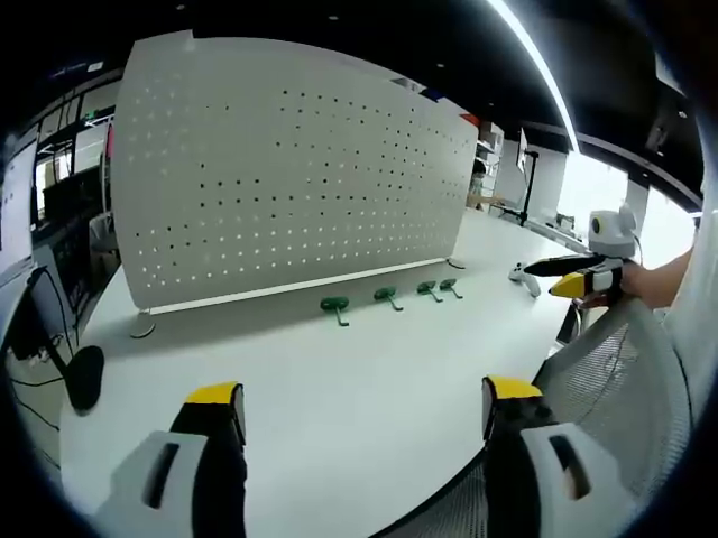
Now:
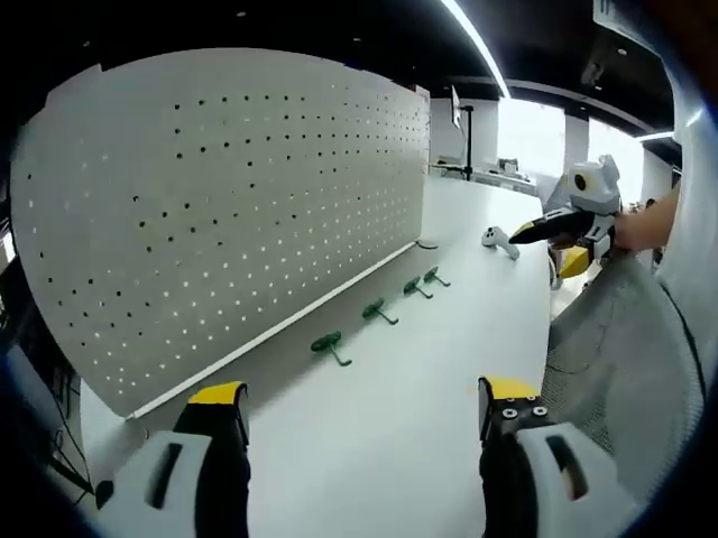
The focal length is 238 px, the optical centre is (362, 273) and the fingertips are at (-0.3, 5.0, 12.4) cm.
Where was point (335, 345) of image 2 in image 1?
[341, 309]
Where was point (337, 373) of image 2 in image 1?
[333, 329]
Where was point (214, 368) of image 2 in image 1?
[233, 298]
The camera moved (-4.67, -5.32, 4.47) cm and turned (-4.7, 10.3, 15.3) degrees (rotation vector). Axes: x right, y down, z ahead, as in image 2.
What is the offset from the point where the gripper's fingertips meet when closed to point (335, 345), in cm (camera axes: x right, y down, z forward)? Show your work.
Same point in image 1: (341, 309)
Lens distortion: small
With the camera's turn undone = (341, 309) rotated by (4.7, -10.3, -15.3) degrees = (306, 300)
Shift in y = 300 - 345 = -45 px
Pixels from centre = 300 - 273 = 27 px
Depth = (focal length * move down - pixels from centre * move ahead) / shift = (238 * (-5.32) - 27 * 4.47) / (-45) = (-1266.16 - 120.69) / (-45) = -1386.85 / (-45) = 30.8 cm
Right of the camera ≈ -3.7 cm
Down from the camera ≈ 9.6 cm
Offset = (right, down, depth) - fingertips = (-3.7, 9.6, 30.8) - (-0.3, 5.0, 12.4) = (-3.4, 4.6, 18.4) cm
Between the fingers? no
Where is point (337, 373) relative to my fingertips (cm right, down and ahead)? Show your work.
Same point in image 1: (333, 329)
Lens distortion: too large to triangulate
Depth by eye ≈ 26.6 cm
Right of the camera ≈ -3.0 cm
Down from the camera ≈ 12.0 cm
Offset = (right, down, depth) - fingertips = (-3.0, 12.0, 26.6) - (-0.3, 5.0, 12.4) = (-2.7, 7.0, 14.2) cm
Between the fingers? no
